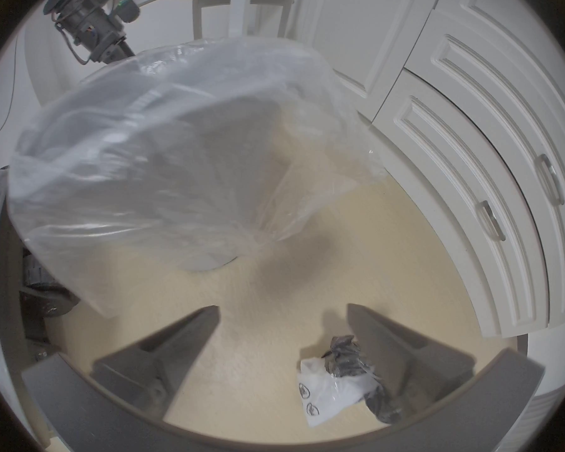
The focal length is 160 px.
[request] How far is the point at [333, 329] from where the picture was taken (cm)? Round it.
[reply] Roughly 23 cm
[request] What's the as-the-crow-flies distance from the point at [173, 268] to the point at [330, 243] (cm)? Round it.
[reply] Roughly 27 cm
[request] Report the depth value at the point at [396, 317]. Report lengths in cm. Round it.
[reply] Roughly 25 cm
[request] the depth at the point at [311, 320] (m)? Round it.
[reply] Roughly 0.23 m
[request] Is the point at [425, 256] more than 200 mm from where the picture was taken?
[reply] Yes
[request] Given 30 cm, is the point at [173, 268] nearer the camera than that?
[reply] Yes
